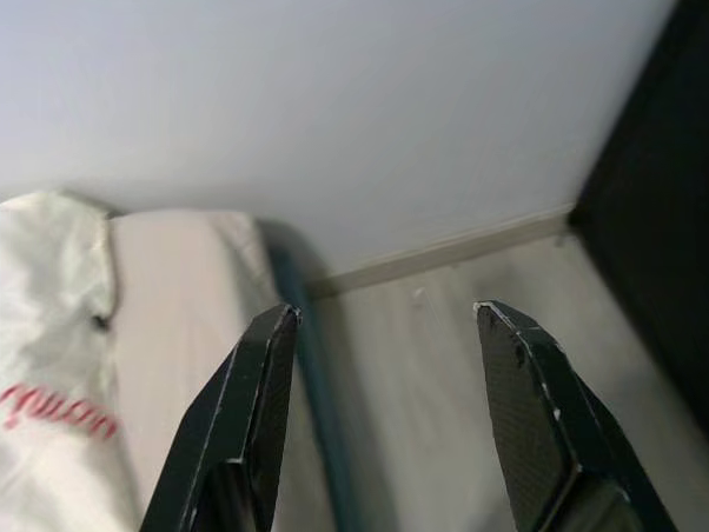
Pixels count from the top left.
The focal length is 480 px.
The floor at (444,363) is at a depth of 81 cm.
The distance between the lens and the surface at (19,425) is 37 cm.
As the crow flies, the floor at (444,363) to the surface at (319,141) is 44 cm.
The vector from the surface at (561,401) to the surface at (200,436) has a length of 5 cm.
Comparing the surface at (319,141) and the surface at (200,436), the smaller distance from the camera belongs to the surface at (200,436).
